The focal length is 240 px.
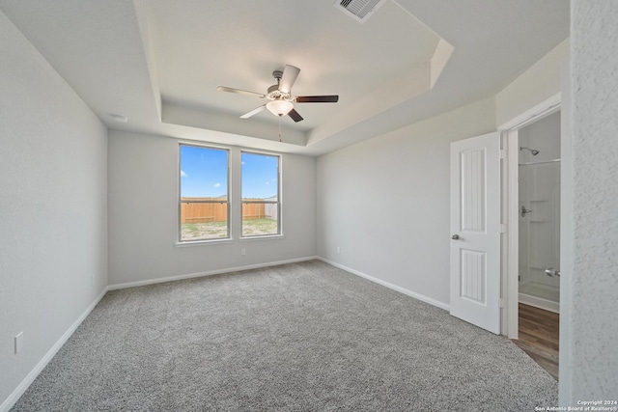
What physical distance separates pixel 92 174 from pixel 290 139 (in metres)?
2.95

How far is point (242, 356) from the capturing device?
82.3 inches

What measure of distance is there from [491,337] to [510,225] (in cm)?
113

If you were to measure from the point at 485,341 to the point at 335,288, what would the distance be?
1.93 m

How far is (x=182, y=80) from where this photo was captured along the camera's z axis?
9.34 ft

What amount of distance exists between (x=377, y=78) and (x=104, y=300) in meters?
4.50

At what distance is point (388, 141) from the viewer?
3785 mm

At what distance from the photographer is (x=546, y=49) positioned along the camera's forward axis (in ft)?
5.95

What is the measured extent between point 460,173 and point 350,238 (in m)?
2.32

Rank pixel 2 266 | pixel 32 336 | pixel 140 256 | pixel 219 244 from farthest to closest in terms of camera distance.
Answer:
pixel 219 244
pixel 140 256
pixel 32 336
pixel 2 266

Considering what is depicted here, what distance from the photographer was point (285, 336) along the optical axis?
241 centimetres

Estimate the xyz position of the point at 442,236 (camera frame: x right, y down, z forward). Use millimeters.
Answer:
(1695, 392, 3055)

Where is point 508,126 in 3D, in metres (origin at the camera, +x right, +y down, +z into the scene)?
(1.99, -0.79, 2.40)

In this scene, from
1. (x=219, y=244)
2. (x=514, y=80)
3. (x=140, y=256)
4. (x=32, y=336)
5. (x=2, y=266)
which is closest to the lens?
(x=2, y=266)

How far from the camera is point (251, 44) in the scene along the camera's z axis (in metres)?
2.22

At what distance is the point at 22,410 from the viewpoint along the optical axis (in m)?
1.56

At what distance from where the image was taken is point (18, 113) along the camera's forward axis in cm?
170

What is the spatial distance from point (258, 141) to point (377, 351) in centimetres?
363

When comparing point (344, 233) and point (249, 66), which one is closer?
point (249, 66)

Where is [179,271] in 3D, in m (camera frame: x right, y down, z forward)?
(-2.24, 1.13, 4.16)

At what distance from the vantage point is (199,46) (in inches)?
88.0

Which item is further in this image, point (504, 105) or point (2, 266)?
point (504, 105)
